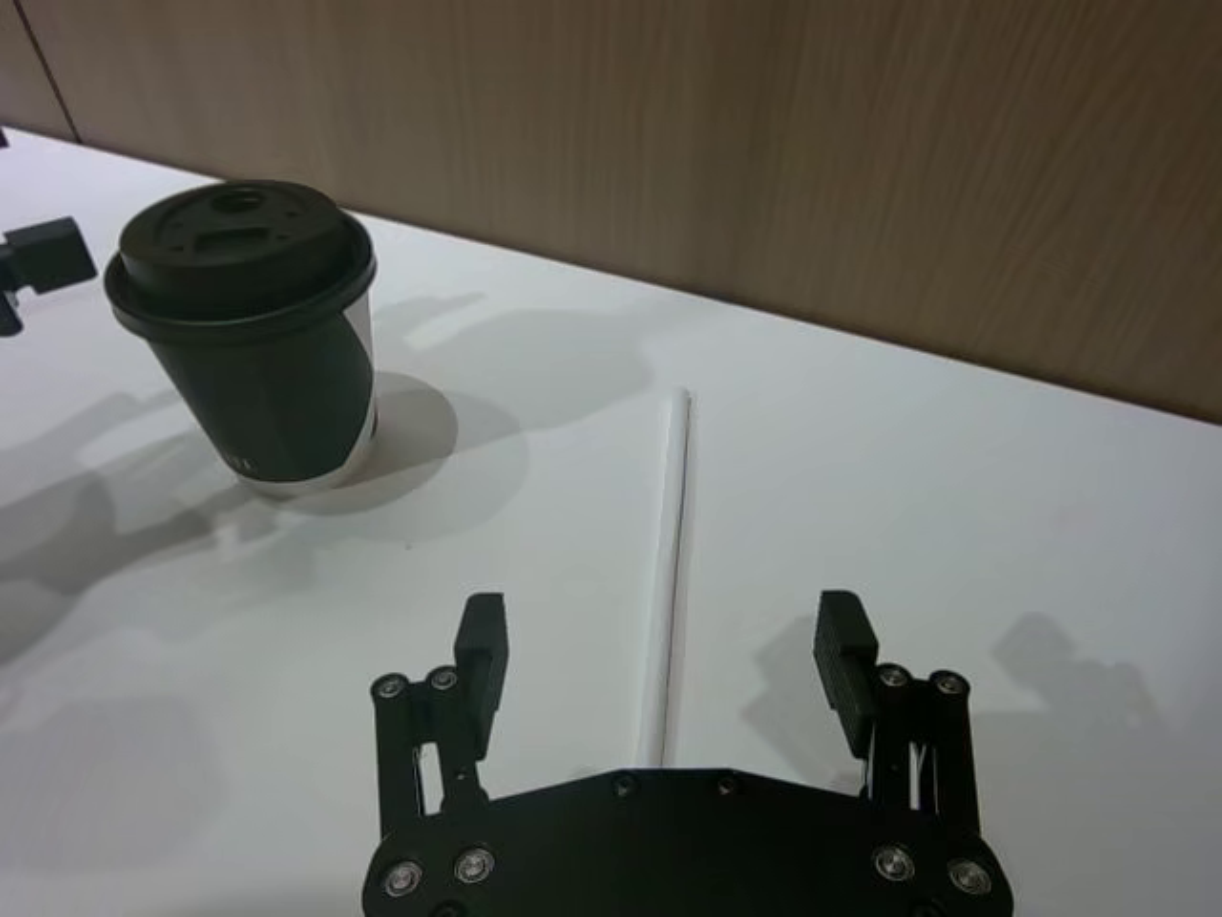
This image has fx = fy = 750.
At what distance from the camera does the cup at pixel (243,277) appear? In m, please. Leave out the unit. 0.226
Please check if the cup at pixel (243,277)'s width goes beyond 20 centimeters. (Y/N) N.
